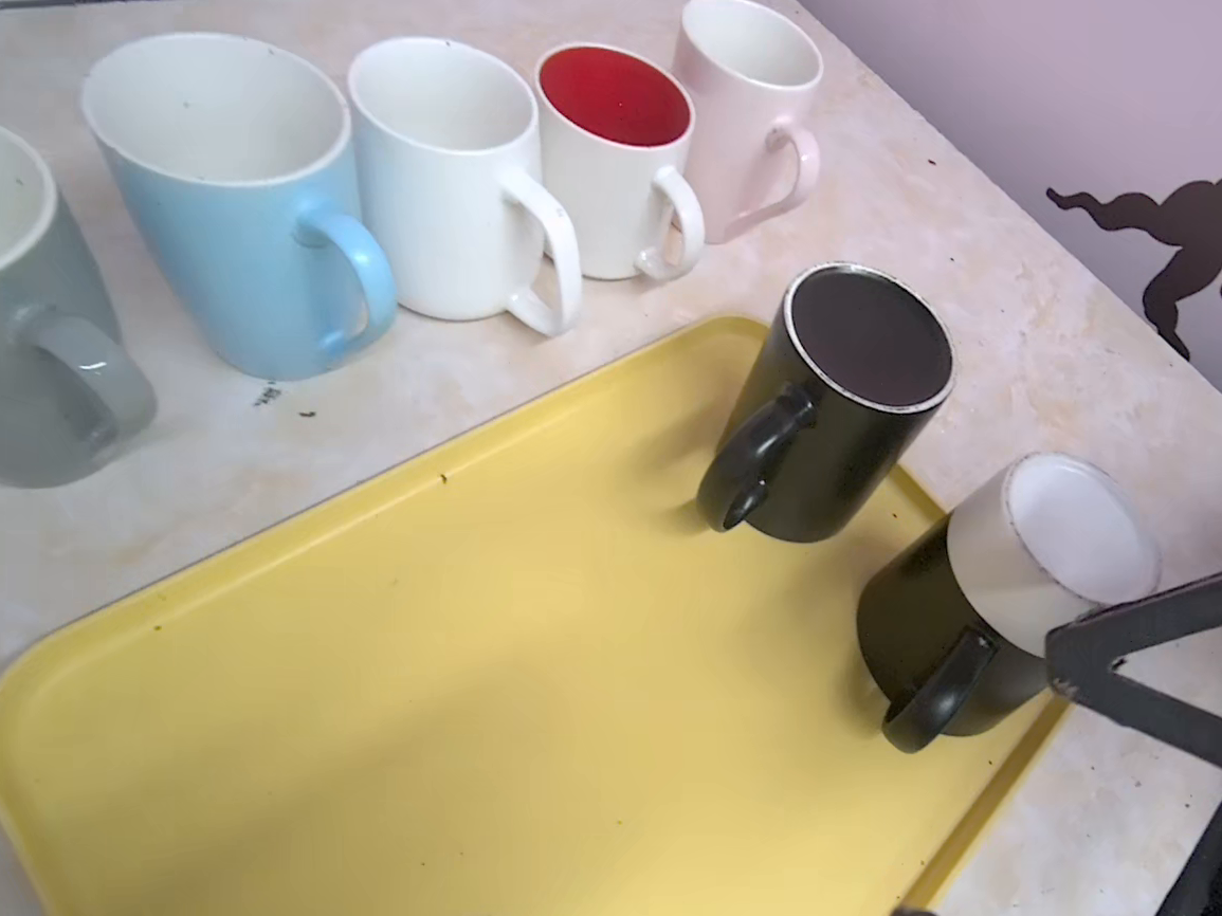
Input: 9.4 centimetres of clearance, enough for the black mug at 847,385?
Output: Yes.
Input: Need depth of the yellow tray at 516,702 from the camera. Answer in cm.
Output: Around 28.3 centimetres.
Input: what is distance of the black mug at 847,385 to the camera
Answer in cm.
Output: Around 28.0 centimetres.
